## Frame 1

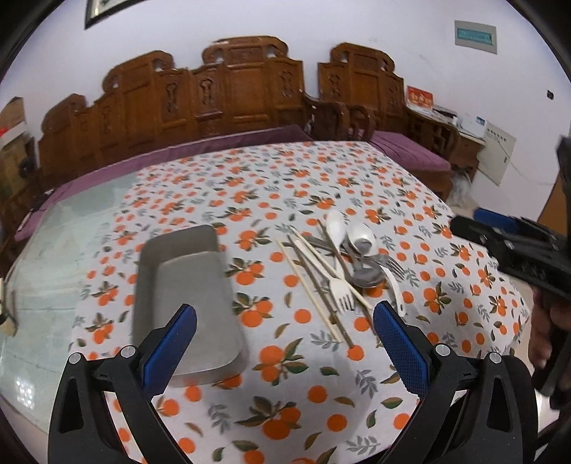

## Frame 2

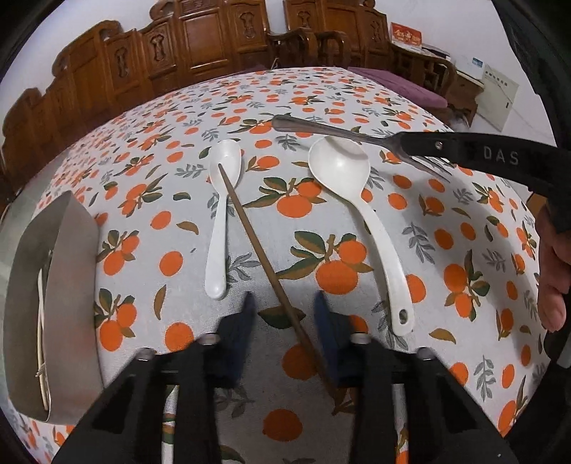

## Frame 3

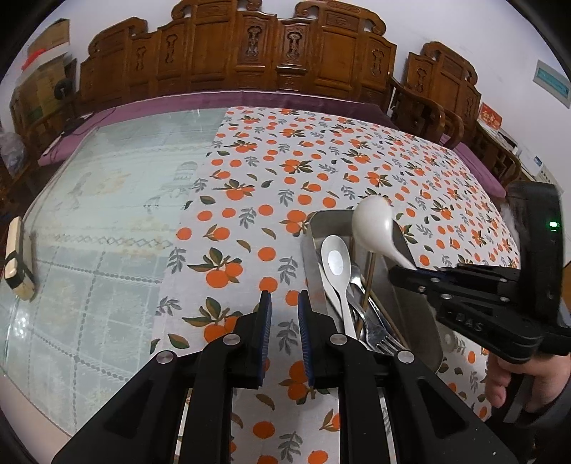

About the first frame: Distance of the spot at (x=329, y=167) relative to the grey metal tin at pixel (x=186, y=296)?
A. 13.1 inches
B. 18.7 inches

B. 18.7 inches

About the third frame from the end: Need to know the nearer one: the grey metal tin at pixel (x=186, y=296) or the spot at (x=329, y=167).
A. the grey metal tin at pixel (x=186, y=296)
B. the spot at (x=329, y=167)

A. the grey metal tin at pixel (x=186, y=296)

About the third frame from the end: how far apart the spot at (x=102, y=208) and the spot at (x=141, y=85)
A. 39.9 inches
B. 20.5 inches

A. 39.9 inches

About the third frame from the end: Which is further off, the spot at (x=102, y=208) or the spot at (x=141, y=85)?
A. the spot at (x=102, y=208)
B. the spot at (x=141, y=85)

B. the spot at (x=141, y=85)

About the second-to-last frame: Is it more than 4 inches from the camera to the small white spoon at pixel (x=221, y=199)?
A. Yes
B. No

A. Yes

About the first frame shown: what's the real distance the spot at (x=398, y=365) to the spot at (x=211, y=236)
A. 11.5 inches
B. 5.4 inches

A. 11.5 inches

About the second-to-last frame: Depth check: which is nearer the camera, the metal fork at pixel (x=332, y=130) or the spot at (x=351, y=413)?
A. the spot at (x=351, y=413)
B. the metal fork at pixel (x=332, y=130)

A. the spot at (x=351, y=413)

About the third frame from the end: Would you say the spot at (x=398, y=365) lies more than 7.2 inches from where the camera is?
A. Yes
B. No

B. No

